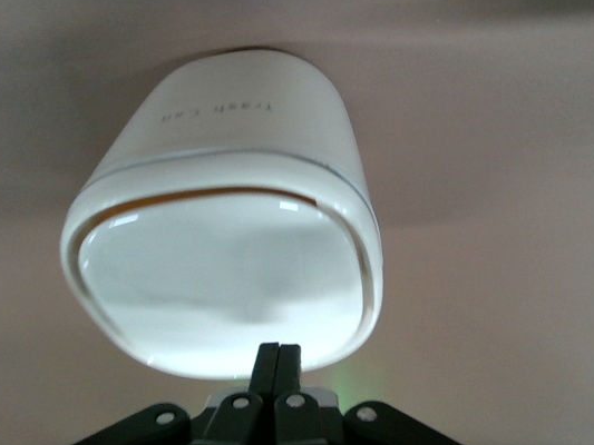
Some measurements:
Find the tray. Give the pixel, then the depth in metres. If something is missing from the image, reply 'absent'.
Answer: absent
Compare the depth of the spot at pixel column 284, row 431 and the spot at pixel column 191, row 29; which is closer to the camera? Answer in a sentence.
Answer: Between the spot at pixel column 284, row 431 and the spot at pixel column 191, row 29, the one closer to the camera is the spot at pixel column 284, row 431.
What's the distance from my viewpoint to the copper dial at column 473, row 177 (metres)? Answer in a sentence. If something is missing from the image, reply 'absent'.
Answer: absent
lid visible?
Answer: yes
